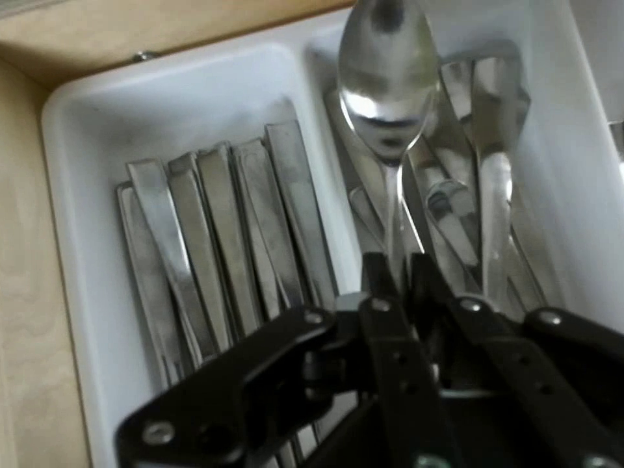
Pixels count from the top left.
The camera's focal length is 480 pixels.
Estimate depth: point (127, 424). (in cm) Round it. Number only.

8

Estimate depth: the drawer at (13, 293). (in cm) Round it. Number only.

18

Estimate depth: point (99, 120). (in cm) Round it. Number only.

24

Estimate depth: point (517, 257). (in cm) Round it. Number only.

23

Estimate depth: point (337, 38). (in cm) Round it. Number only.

23

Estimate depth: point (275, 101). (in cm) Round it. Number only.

25

